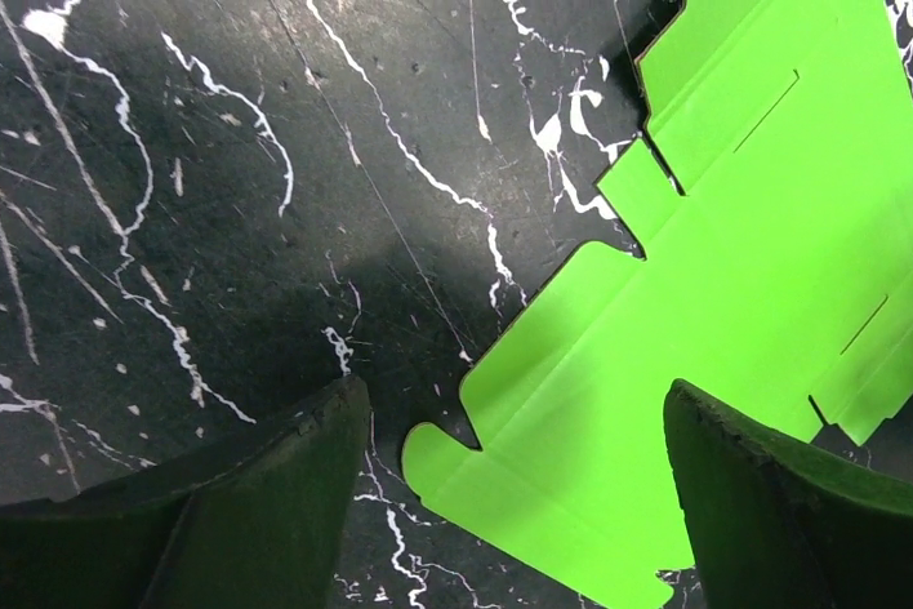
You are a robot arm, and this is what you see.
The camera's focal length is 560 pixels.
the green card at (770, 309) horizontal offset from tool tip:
10 centimetres to the right
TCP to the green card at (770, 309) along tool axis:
6 centimetres
